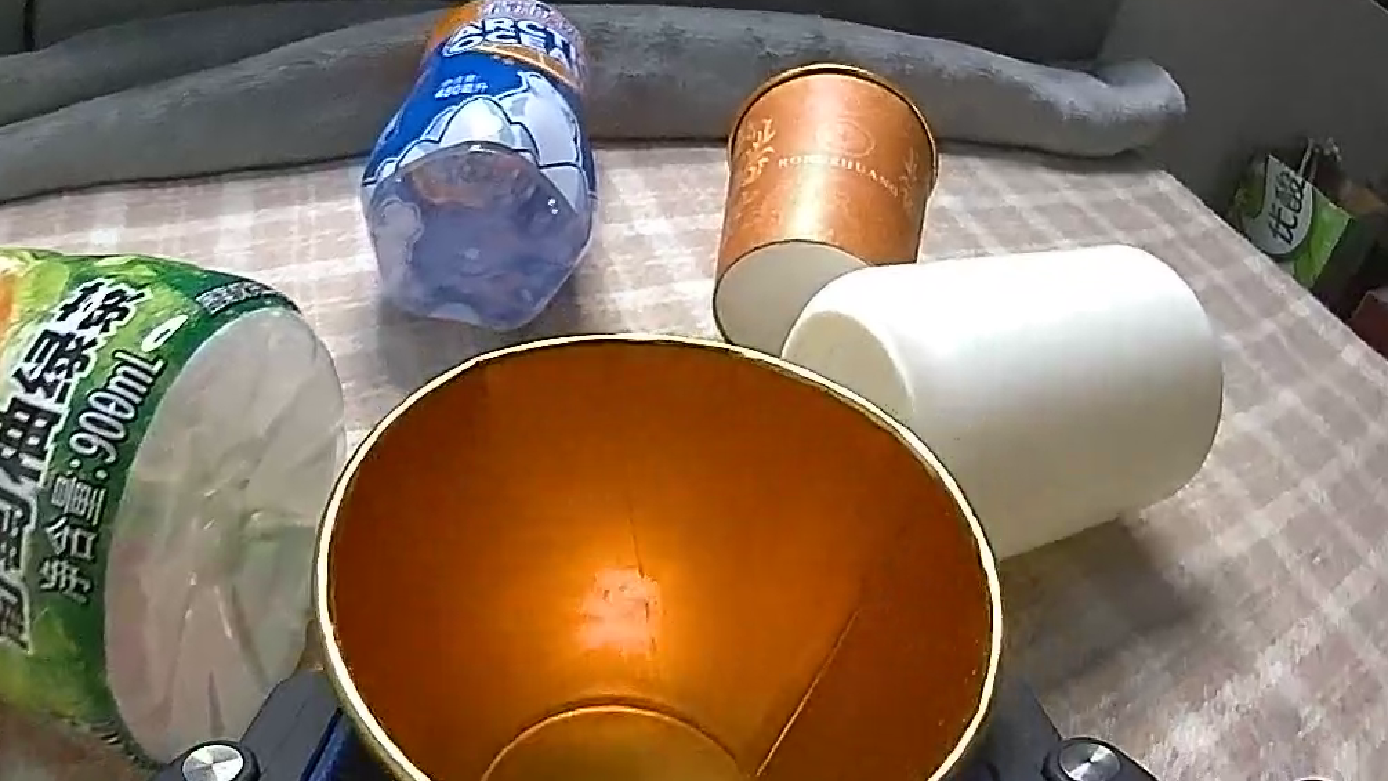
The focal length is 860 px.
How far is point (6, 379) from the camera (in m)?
0.091
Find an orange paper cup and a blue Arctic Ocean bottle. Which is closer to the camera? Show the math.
Orange paper cup: at (656, 606), depth ~ 13.0 cm
Blue Arctic Ocean bottle: at (490, 177), depth ~ 20.5 cm
Compare the depths: 13.0 < 20.5
Answer: orange paper cup
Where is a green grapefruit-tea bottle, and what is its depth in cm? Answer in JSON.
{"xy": [49, 467], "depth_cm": 8.7}
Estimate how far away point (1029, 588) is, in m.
0.197
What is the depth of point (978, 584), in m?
0.089
